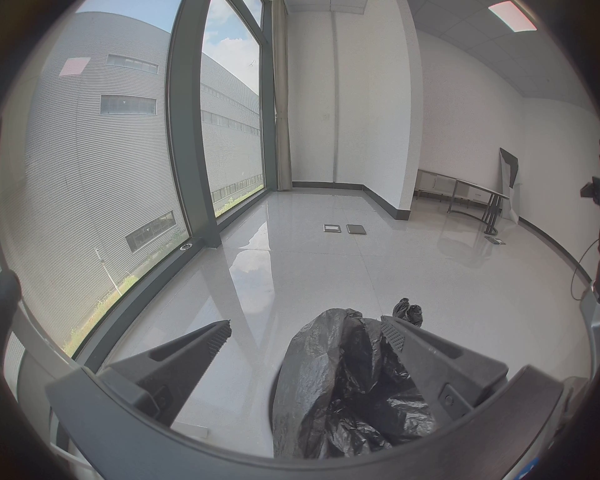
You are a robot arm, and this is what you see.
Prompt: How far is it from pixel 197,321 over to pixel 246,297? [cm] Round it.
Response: 19 cm

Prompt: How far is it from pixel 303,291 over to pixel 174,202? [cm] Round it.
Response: 78 cm

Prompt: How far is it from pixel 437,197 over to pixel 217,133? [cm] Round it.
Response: 284 cm

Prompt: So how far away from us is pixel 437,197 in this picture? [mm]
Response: 1945 mm

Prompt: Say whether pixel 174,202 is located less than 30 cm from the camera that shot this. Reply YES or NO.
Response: NO

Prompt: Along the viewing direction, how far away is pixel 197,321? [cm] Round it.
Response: 45 cm

